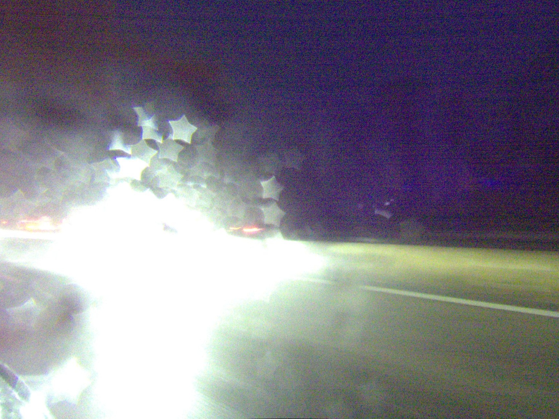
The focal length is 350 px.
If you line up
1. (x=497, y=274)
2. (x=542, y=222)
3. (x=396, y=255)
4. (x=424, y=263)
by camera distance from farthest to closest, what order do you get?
1. (x=542, y=222)
2. (x=396, y=255)
3. (x=424, y=263)
4. (x=497, y=274)

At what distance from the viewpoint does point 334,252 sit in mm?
8386

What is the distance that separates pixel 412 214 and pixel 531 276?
56555 mm

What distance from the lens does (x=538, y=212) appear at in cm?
3277

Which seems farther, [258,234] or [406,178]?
[406,178]

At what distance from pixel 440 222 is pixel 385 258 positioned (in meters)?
43.1

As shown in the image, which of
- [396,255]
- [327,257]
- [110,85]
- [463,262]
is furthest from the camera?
[327,257]

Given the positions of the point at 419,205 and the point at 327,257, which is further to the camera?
the point at 419,205

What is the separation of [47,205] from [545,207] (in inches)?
1541

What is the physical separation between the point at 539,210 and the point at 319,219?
38.1 m

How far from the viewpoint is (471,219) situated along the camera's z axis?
120 feet

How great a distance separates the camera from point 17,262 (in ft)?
44.9

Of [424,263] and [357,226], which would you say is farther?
[357,226]

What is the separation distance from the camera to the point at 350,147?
2429 inches

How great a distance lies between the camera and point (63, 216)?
36.3ft

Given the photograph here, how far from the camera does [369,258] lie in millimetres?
7775

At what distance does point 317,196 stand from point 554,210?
39.5 m

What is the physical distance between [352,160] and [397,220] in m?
13.1

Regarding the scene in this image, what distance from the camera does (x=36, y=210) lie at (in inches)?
487

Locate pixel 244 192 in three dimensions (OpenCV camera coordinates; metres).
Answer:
(-0.24, -0.12, 2.43)

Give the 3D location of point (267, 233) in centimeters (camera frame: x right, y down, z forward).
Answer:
(-45, 91, 1376)

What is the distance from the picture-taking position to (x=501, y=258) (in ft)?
19.9

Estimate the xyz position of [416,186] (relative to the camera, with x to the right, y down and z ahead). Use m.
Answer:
(23.51, -3.73, 58.90)
